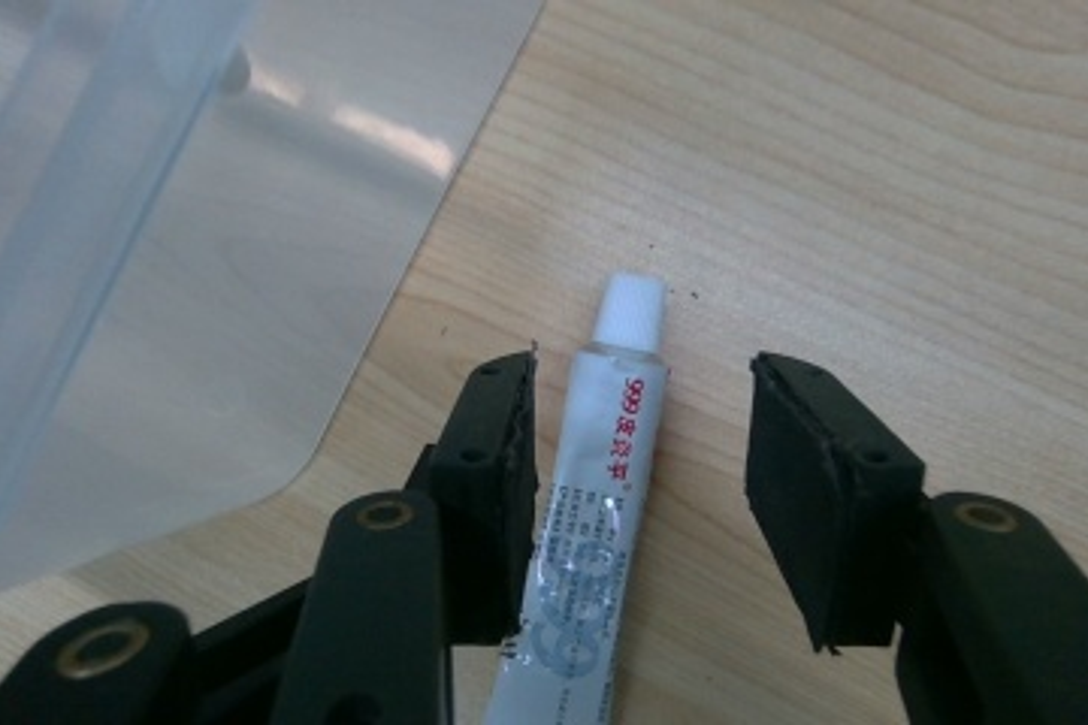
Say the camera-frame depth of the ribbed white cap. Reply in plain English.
About 6.0 inches from the camera.
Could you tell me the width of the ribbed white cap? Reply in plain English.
Around 0.6 inches, I'd say.
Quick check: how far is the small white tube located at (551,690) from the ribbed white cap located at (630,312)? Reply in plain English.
3.3 inches
